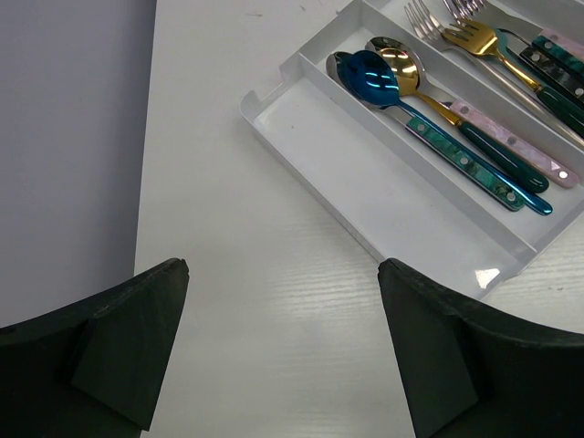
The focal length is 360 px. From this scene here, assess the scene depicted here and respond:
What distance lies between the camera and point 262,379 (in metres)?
0.288

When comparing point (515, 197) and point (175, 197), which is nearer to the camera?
point (515, 197)

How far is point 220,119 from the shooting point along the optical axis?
368mm

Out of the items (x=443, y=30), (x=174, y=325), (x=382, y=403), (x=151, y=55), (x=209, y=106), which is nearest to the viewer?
(x=174, y=325)

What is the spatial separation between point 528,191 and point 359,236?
13.8 centimetres

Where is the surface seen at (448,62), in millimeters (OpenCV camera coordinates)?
(131, -138, 301)

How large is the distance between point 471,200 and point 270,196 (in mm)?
168

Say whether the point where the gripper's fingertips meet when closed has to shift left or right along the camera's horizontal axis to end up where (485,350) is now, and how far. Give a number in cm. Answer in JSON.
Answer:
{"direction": "right", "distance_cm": 4.1}

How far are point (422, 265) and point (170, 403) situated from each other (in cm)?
23.9

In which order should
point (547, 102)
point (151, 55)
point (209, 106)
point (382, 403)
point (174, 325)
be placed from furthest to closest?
point (151, 55), point (209, 106), point (547, 102), point (382, 403), point (174, 325)

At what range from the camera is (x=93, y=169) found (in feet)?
1.147

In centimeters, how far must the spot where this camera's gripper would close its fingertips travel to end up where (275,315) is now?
16.3

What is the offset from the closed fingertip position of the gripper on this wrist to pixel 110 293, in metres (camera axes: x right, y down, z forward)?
(-0.047, 0.004, -0.047)

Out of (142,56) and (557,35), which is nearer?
(557,35)

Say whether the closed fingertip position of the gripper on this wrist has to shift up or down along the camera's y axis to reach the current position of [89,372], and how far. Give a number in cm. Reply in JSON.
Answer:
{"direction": "down", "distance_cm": 1.8}

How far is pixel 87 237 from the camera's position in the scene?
1.100ft

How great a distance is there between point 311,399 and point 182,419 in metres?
0.110

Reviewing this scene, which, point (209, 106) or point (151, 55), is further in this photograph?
point (151, 55)

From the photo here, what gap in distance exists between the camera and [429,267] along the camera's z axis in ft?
0.931

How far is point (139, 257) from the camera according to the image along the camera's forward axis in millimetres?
341

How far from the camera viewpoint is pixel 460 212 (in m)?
0.291

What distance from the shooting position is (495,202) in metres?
0.288

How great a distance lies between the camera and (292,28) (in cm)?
38.4

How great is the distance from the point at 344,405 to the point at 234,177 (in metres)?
0.220

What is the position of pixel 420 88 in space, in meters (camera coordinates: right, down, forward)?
(0.114, -0.123, 0.322)

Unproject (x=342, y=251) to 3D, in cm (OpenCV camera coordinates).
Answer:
(4.1, 2.3, 30.4)

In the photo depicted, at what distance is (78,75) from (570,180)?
450mm
